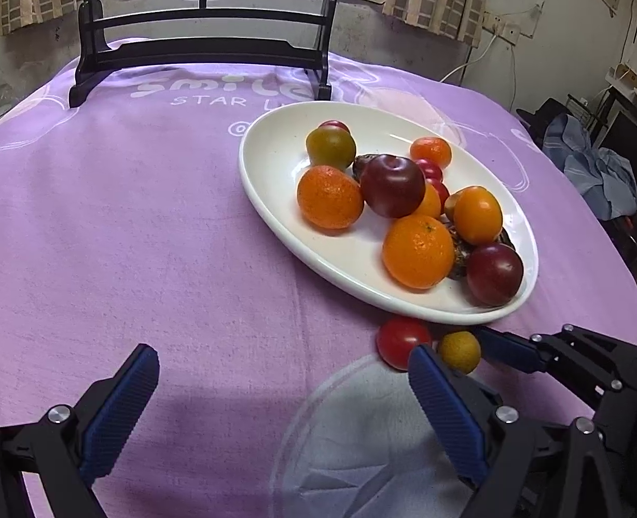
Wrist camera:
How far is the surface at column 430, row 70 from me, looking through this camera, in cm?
96.8
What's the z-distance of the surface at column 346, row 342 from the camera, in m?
0.170
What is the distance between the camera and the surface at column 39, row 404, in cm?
10.2
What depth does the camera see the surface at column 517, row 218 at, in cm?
25.3
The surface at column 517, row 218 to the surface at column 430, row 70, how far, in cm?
99.0
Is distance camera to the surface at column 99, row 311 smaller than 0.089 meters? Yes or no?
no
